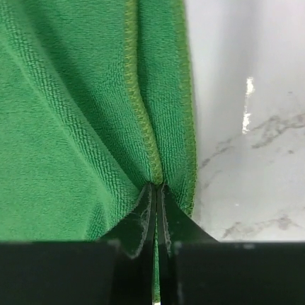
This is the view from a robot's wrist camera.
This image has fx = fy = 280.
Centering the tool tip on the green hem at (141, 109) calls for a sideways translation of 0.007 metres left.
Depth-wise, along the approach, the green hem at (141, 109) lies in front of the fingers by 0.023 metres.
